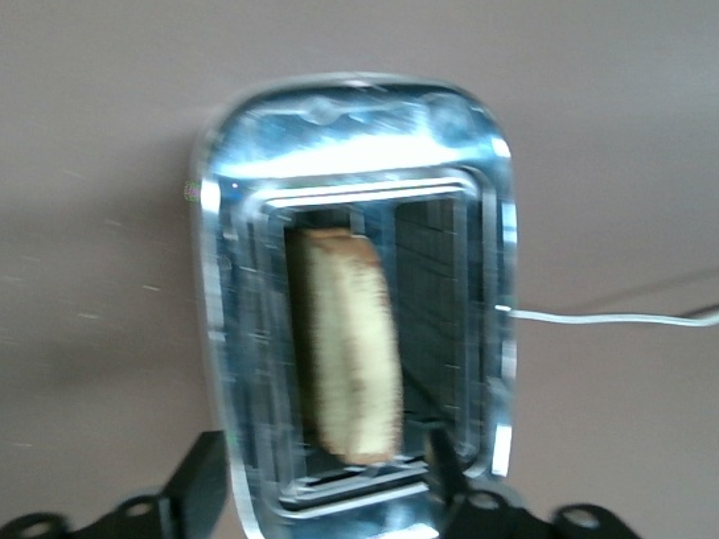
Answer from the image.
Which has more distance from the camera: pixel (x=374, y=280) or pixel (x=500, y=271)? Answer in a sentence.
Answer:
Pixel (x=500, y=271) is further.
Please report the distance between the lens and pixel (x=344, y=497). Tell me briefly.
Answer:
Maybe 26.1 centimeters.
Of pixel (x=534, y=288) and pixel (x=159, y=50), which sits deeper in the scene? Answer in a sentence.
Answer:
Pixel (x=534, y=288) is further.
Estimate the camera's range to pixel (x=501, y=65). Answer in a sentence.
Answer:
I'd estimate 42.9 centimeters.
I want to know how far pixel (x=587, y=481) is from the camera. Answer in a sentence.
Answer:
It's about 55.1 centimeters away.
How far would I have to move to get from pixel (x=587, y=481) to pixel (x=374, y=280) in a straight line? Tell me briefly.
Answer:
47.4 centimeters
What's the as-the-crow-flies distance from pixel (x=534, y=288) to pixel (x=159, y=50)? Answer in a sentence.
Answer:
It's about 37.3 centimeters.
